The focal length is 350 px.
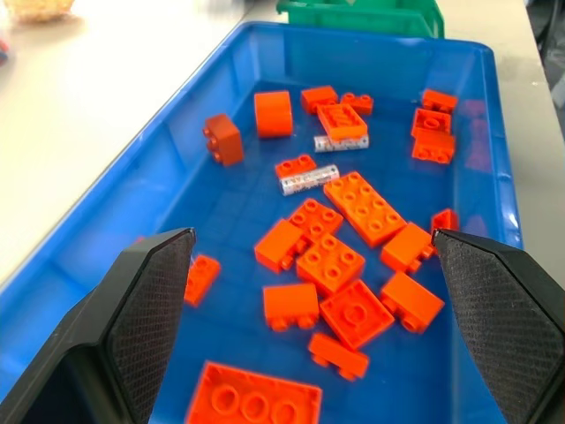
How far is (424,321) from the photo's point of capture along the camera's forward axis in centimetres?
18.2

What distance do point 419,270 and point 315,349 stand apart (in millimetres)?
84

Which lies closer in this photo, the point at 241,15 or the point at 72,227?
the point at 72,227

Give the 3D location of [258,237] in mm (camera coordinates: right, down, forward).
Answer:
(-15, 16, 238)

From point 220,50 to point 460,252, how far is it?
0.914 feet

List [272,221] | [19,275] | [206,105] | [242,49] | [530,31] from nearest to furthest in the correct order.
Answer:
[19,275] → [272,221] → [206,105] → [242,49] → [530,31]

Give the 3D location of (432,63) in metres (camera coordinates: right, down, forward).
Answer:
(0.135, -0.135, 0.309)

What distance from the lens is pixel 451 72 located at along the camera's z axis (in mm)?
310

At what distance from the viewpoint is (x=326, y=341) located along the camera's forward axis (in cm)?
17.6

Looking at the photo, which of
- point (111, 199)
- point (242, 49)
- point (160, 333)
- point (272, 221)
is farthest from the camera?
point (242, 49)

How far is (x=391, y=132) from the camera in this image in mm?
303

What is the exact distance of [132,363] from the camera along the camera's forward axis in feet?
0.20

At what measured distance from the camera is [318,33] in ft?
1.06

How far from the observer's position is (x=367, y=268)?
0.22 m

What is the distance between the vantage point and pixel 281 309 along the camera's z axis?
191 millimetres

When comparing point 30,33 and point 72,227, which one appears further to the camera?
point 30,33

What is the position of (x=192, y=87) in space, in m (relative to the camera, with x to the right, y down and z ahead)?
(-0.067, -0.096, 0.261)

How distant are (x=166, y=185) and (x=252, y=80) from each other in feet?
0.55

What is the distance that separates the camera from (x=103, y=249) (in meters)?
0.20

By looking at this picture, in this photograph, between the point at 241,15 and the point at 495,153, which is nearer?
the point at 495,153

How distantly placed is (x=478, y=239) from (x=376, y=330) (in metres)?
0.11

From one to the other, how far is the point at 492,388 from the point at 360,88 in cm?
31.4

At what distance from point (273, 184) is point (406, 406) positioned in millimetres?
168
